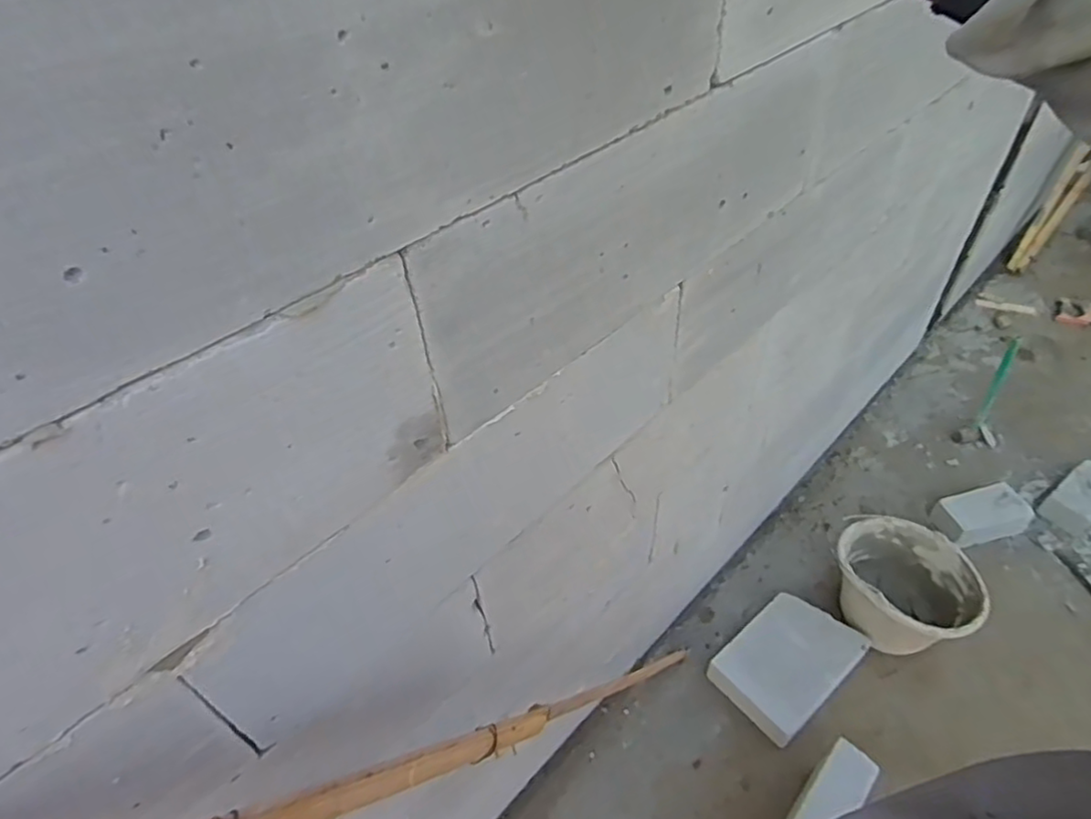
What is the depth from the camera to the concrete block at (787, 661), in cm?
139.9
